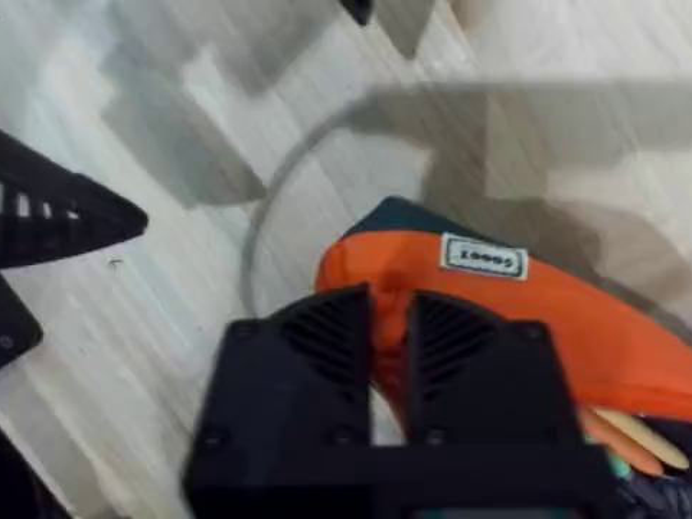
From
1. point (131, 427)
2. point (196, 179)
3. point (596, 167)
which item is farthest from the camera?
point (131, 427)

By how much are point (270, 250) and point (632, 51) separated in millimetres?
199

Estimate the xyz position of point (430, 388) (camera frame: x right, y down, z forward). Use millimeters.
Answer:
(23, 35, 142)

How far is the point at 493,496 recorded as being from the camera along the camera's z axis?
111mm

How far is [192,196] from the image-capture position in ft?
0.93

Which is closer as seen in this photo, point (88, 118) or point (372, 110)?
point (372, 110)

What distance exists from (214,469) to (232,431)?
0.01 metres

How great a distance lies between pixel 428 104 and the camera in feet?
0.82

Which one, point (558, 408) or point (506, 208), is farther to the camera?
point (506, 208)

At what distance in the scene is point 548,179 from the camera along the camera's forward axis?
24.9cm

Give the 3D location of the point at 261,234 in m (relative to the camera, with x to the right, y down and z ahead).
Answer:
(-0.044, -0.013, 0.283)

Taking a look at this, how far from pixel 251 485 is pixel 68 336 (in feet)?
0.81

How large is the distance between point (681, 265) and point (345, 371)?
0.623ft

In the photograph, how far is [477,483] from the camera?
0.361 feet

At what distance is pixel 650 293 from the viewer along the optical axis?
0.25 m

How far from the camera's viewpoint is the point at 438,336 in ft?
0.54

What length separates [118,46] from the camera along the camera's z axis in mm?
270

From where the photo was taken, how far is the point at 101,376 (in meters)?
0.33

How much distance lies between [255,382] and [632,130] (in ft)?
0.67

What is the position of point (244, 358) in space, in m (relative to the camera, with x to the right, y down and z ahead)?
(-0.029, 0.028, 0.153)

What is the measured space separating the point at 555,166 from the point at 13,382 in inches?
13.37

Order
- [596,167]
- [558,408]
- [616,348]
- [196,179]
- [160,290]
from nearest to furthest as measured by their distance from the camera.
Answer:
[558,408] < [616,348] < [596,167] < [196,179] < [160,290]

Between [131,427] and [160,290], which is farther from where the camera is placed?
[131,427]
